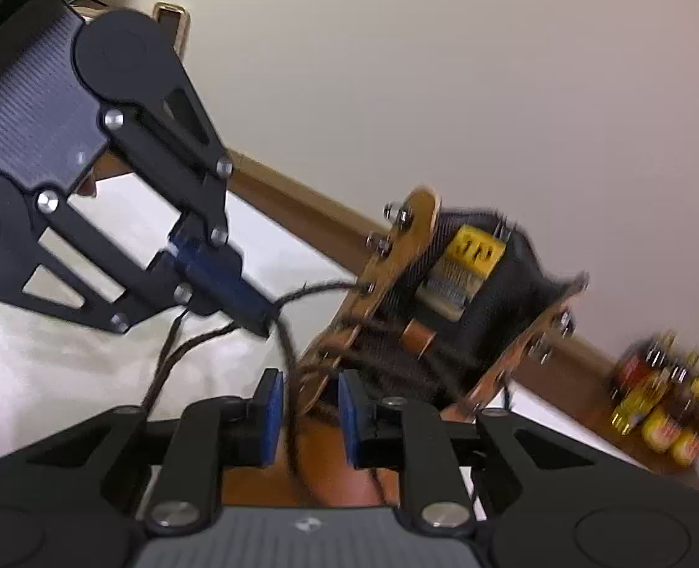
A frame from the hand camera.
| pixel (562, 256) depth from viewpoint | 69 in. |
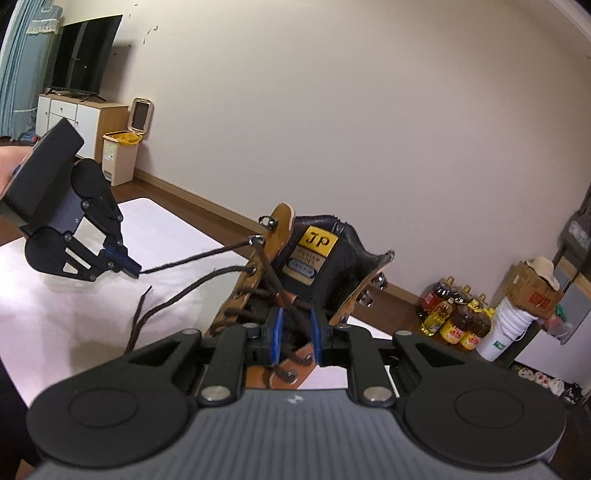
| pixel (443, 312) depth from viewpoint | 65 in. |
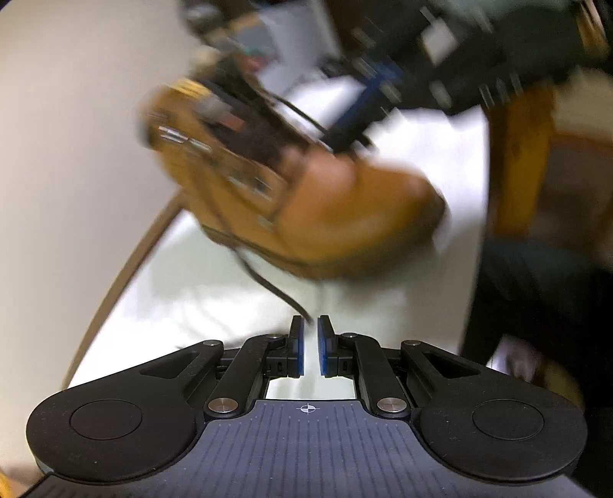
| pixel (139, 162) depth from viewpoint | 66 in. |
